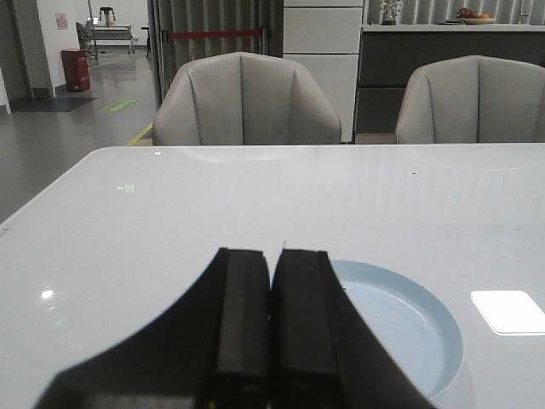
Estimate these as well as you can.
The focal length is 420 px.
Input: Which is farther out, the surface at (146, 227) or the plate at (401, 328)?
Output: the surface at (146, 227)
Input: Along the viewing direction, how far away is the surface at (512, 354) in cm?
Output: 34.5 cm
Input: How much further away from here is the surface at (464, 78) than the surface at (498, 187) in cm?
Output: 40.6 cm
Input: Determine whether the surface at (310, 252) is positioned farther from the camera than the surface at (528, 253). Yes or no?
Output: no
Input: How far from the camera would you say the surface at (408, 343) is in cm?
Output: 35.6 cm
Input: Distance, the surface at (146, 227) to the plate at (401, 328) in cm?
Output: 33.8 cm
